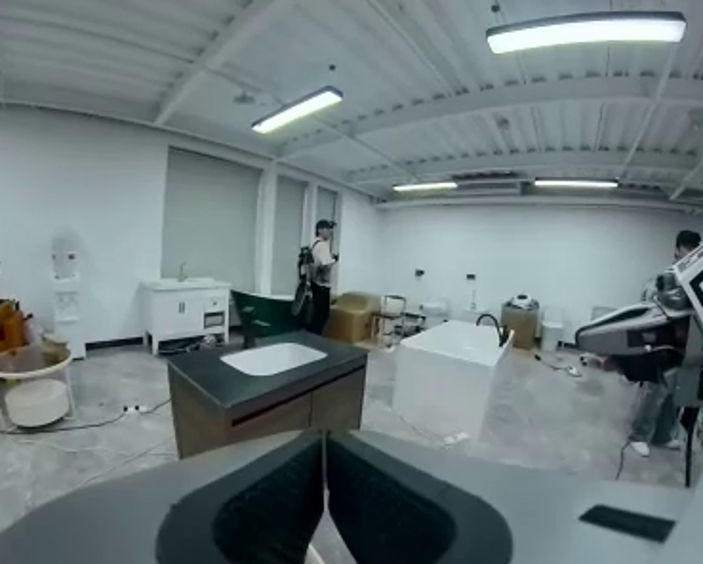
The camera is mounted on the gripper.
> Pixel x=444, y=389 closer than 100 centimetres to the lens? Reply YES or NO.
NO
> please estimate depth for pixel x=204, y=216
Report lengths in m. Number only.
3.656
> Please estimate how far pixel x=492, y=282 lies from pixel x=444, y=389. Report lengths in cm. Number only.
395.2
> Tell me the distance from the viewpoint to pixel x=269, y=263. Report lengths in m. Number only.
4.507
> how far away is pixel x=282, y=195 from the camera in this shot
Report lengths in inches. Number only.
187.7
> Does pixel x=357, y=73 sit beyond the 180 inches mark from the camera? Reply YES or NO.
NO
